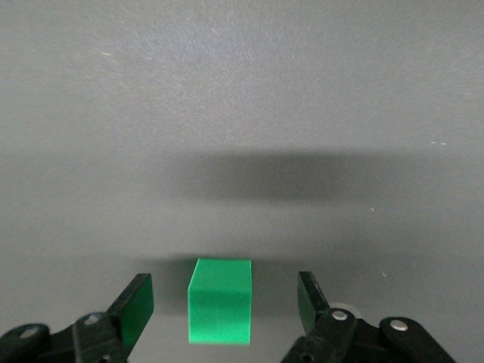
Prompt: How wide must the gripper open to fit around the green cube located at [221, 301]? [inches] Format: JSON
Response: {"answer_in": 1.4}

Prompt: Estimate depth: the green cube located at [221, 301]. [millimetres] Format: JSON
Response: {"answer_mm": 157}

